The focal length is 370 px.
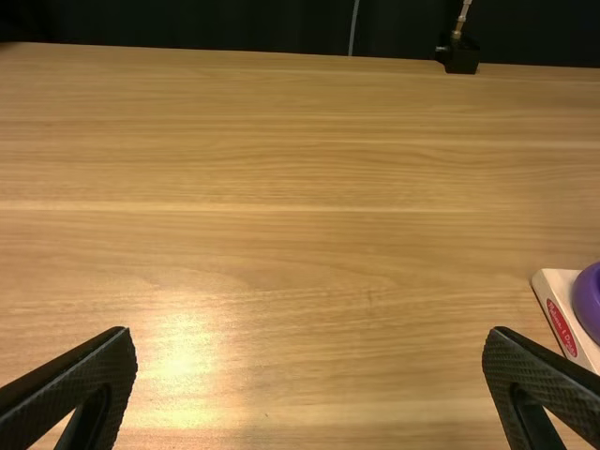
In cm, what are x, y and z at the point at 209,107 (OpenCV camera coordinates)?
(-10.9, -13.5, 42.8)

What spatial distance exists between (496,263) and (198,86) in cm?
39.4

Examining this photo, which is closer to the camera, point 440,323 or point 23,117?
point 440,323

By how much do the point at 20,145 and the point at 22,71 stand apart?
18.5cm

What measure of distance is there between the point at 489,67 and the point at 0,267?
0.66 metres

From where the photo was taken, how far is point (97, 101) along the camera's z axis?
0.42 m

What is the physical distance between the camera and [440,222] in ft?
1.01

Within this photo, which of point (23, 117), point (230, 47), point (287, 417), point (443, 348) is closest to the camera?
point (287, 417)

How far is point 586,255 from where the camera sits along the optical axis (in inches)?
11.46

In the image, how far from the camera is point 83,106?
41.2 centimetres

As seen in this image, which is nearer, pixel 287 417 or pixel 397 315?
pixel 287 417

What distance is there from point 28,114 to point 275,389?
1.313 ft

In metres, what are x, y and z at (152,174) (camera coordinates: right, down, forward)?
(-0.137, -0.044, 0.332)

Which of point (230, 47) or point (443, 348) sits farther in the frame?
point (230, 47)

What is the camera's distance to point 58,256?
0.851 ft

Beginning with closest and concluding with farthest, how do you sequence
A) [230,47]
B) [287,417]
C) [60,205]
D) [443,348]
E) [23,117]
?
[287,417] < [443,348] < [60,205] < [23,117] < [230,47]

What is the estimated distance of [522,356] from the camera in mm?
69

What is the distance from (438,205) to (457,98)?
0.23 metres

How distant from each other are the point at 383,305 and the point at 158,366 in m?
0.14

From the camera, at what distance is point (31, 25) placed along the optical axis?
554mm

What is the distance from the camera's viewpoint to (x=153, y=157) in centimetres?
35.1

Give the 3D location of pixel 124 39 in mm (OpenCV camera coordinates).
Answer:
(-278, -285, 564)

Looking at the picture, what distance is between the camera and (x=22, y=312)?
22.6 centimetres
